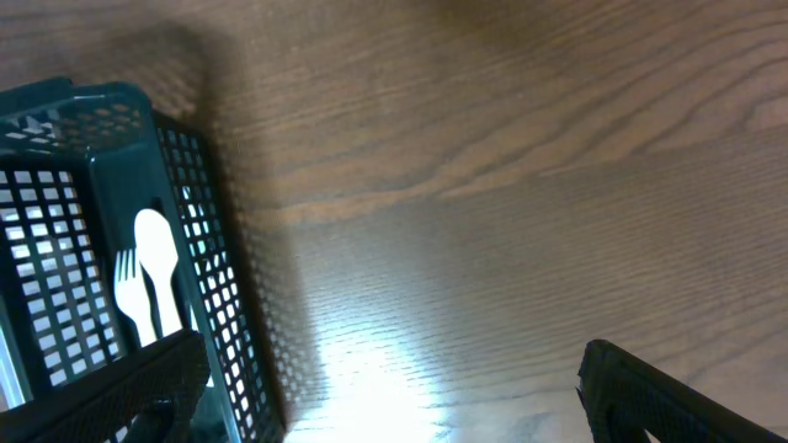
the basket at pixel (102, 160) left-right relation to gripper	left
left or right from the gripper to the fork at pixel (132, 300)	left
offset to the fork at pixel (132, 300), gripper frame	0.205 m to the left; 0.117 m down; 0.185 m forward
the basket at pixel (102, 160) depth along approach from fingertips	0.230 m
